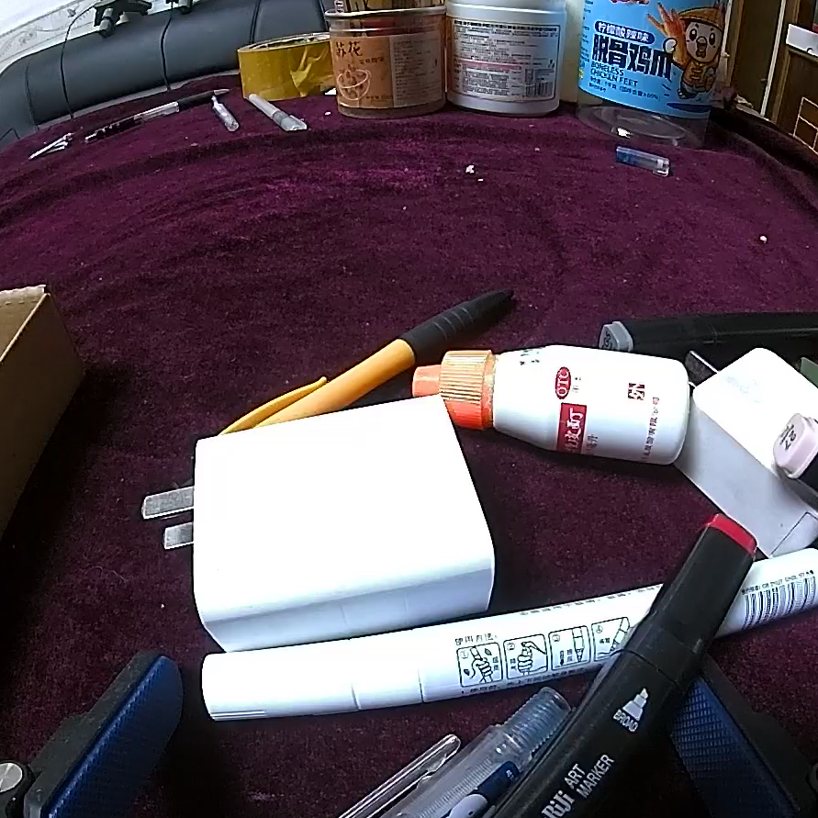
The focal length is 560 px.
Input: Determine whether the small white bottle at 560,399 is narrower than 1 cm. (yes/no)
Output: no
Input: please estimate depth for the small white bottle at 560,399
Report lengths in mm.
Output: 129 mm
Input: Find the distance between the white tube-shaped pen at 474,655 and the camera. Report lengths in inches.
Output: 4.1 in
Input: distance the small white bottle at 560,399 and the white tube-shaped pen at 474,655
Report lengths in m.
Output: 0.063 m
